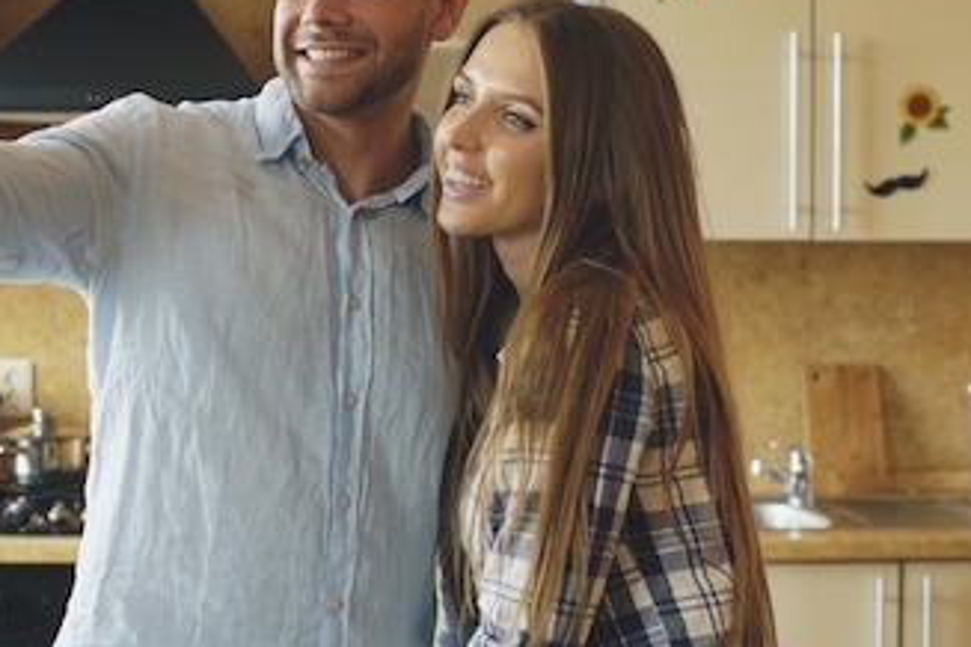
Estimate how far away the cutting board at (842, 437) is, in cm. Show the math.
Edge pixels: (839, 363), (848, 495)
Real size ≈ 27.2 cm
Size in pixels = √((848 - 839)² + (495 - 363)²) = 132 px
Focal length ≈ 1860 px
Depth = focal length · real size / size in pixels = 1860 · 27.2 / 132 = 383.3 cm
